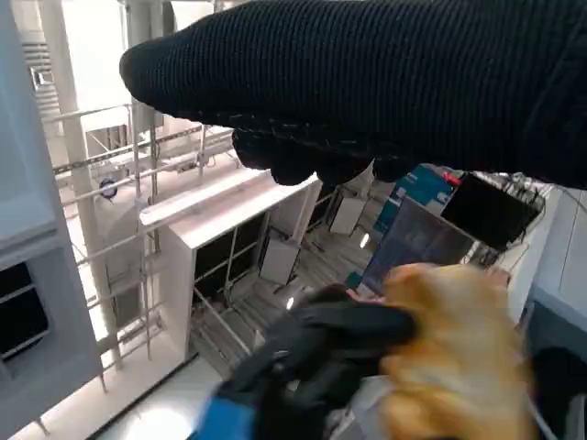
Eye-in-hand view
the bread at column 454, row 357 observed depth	14.5 cm
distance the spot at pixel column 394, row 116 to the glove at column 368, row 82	0.8 cm
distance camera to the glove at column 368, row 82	6.6 cm
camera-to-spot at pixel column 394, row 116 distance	6.6 cm
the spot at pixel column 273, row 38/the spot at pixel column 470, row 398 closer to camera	The spot at pixel column 273, row 38
